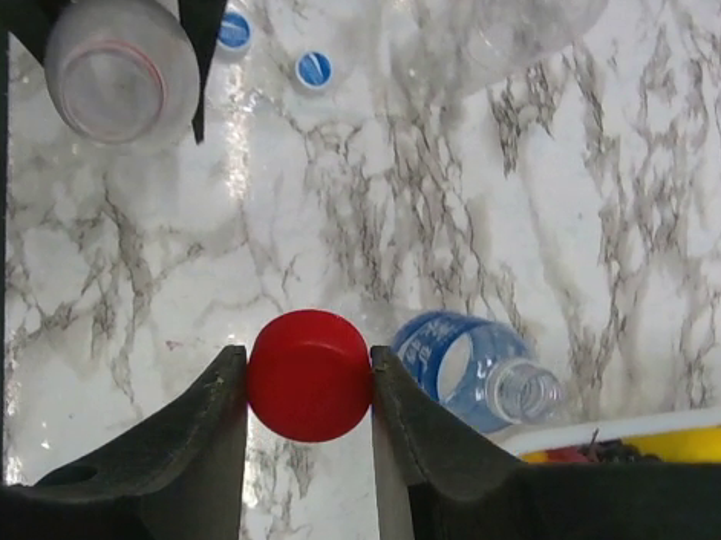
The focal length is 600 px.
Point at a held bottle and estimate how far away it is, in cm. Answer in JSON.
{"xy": [118, 46], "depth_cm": 21.5}
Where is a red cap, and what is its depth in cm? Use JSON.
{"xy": [309, 374], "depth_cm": 14.1}
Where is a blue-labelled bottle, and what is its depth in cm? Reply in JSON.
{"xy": [463, 367], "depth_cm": 31.1}
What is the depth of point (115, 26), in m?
0.22
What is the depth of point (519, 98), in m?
0.51
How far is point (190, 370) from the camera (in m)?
0.43
